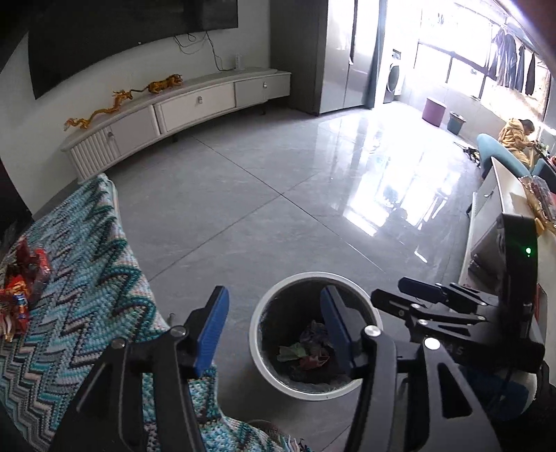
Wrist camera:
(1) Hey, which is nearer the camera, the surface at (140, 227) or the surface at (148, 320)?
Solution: The surface at (148, 320)
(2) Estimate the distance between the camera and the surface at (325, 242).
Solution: Approx. 80.5cm
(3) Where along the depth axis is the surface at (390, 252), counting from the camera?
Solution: Approx. 77.9cm
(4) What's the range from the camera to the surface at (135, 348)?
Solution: Approx. 6.3cm
